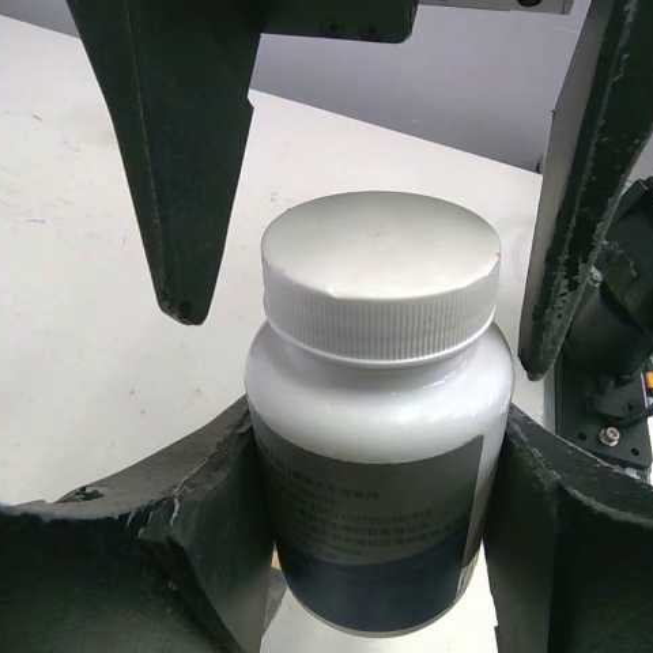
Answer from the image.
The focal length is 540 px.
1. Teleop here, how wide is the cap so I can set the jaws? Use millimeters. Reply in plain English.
In reality, the cap is 35 millimetres wide.
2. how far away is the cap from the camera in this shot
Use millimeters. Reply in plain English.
Relative to the camera, the cap sits at a depth of 79 millimetres.
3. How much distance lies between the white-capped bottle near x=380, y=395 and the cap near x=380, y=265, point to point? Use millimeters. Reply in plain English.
Taking depth into account, the white-capped bottle and the cap are 20 millimetres apart.
